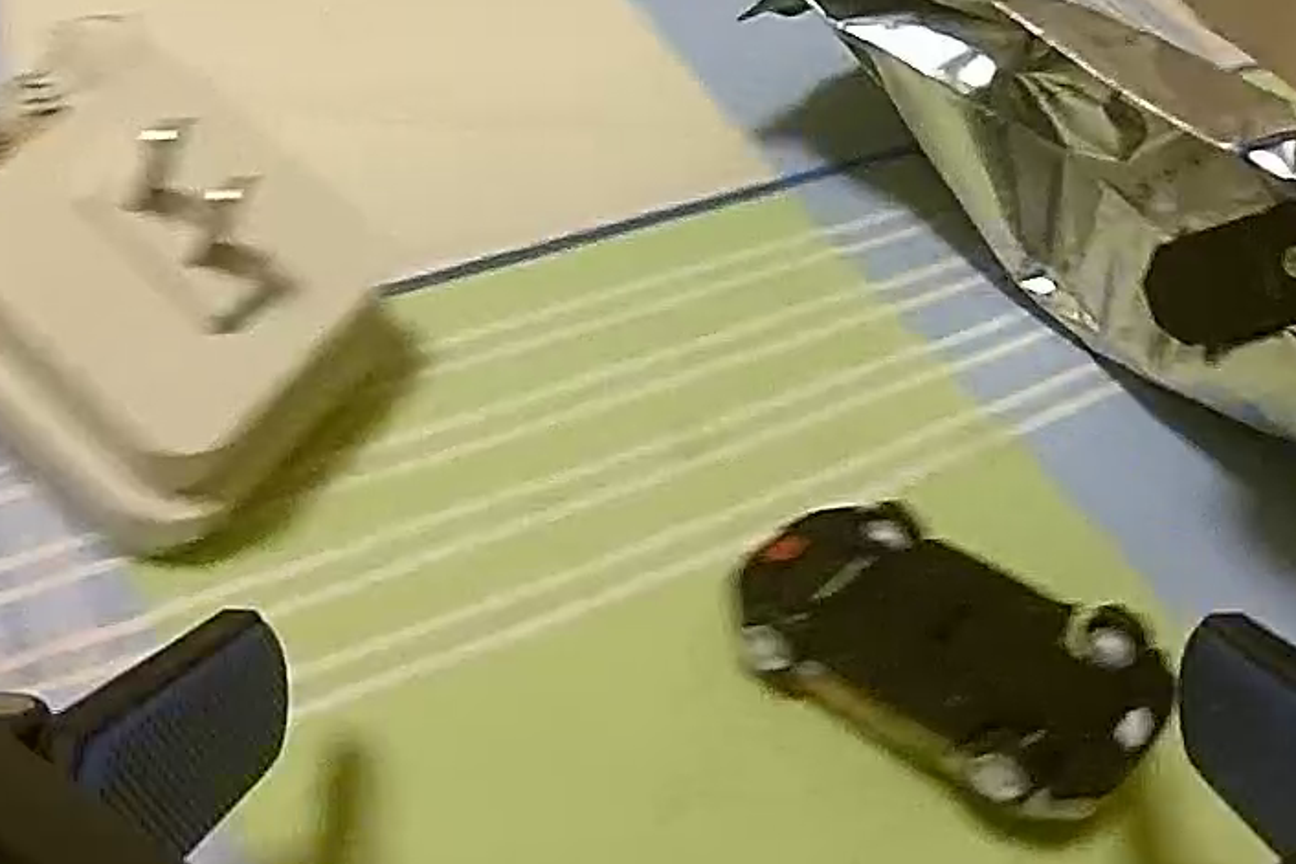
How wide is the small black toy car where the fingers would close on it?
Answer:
31 mm
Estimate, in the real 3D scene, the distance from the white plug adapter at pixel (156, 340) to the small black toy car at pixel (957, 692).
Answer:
121 mm
